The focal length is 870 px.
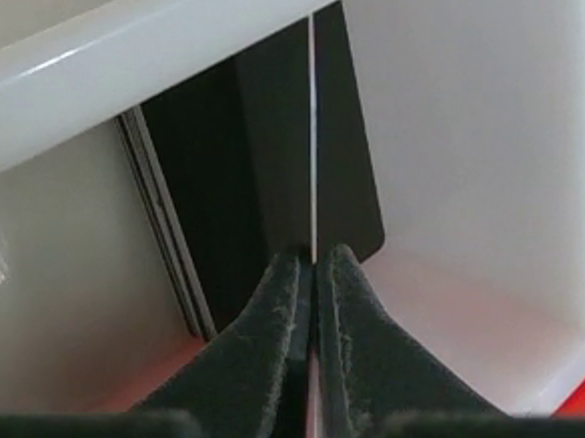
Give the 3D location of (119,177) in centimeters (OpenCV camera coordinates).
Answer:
(-3.7, -0.9, 18.8)

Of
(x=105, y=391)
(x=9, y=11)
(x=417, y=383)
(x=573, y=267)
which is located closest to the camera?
(x=417, y=383)

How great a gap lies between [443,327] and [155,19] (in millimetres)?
126

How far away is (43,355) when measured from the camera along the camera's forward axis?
190 millimetres

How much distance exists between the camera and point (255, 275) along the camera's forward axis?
0.637 ft

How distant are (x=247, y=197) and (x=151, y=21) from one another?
0.092 m

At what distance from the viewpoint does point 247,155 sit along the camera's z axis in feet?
0.588

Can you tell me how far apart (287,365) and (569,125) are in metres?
0.095

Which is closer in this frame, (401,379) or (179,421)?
(179,421)

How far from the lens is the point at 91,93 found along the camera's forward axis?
9.2 centimetres

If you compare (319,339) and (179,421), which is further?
(319,339)

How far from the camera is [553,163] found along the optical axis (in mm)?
171

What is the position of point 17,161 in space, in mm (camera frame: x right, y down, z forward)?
(-28, -6, 89)

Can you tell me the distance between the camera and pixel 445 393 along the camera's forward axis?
3.28 inches

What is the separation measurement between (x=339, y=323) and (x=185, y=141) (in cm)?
8.5

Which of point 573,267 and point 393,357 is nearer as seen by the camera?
point 393,357

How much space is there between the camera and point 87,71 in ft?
0.298

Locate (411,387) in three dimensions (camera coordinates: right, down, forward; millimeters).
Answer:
(12, 16, 85)

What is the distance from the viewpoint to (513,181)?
18.1 centimetres

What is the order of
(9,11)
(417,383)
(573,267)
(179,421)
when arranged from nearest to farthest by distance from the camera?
(179,421) < (417,383) < (9,11) < (573,267)

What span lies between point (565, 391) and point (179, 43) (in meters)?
0.127

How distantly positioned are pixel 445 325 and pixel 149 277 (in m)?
0.069

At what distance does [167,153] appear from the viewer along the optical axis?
0.183m
